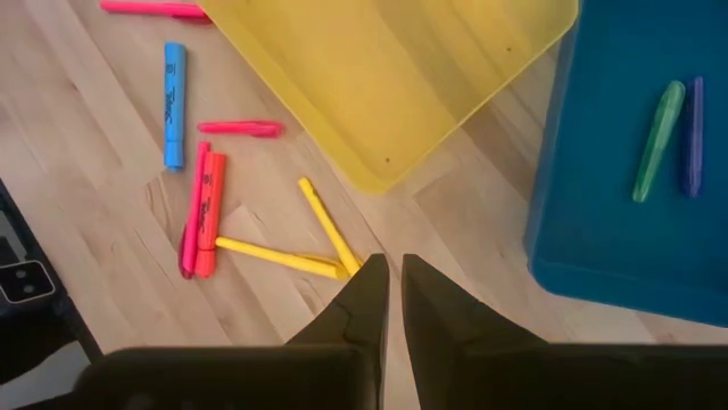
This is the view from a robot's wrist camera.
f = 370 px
Q1. How far should the fingers shift up or down, in the wrist frame, to be in line with the green marker at x=660, y=137? Use a full sentence.
A1. In the end effector's frame, the green marker at x=660, y=137's up/down displacement from the approach line is 1.0 cm up.

Q2. how far do the fingers have to go forward to get to the green marker at x=660, y=137
Use a full sentence.
A2. The approach depth from the fingertips to the green marker at x=660, y=137 is about 17.1 cm.

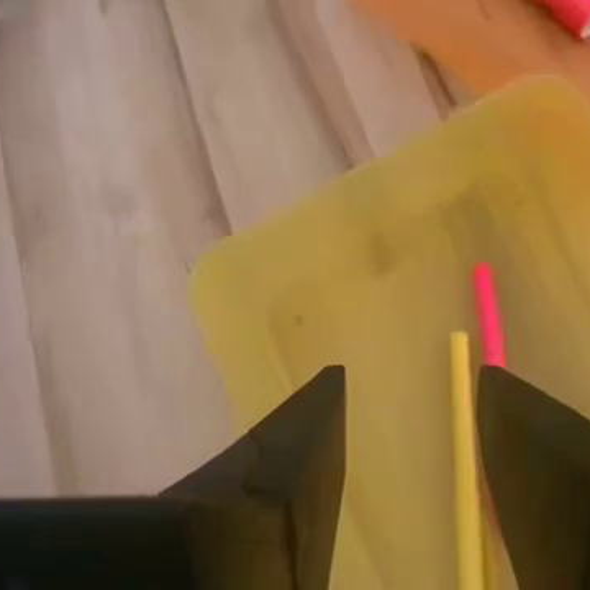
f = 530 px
Q3. How far should the fingers shift up or down, in the wrist frame, to be in line with the yellow marker at x=461, y=435? Use a full sentence.
A3. In the end effector's frame, the yellow marker at x=461, y=435's up/down displacement from the approach line is 9.5 cm down.

Q4. how far do the fingers have to go forward to get to the pink marker at x=487, y=317
Use a full sentence.
A4. The approach depth from the fingertips to the pink marker at x=487, y=317 is about 14.9 cm.

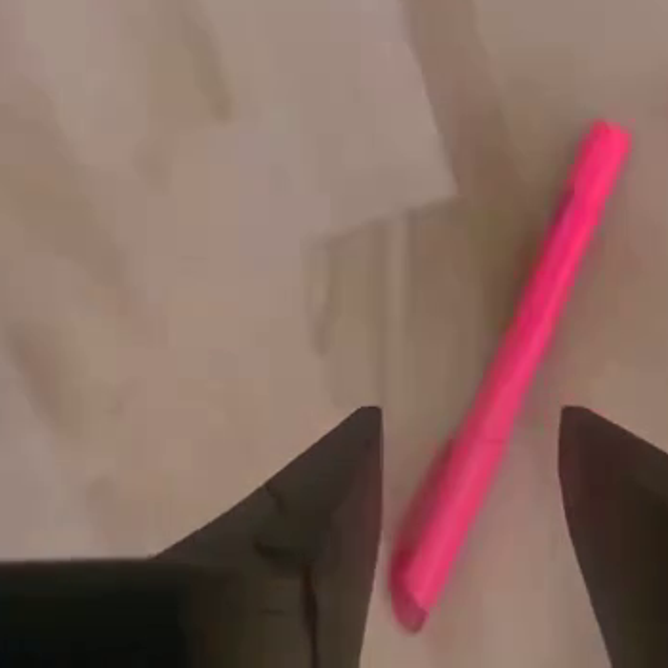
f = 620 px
Q5. how far do the fingers have to go forward to get to the pink marker at x=510, y=371
Use a full sentence.
A5. The approach depth from the fingertips to the pink marker at x=510, y=371 is about 3.7 cm.

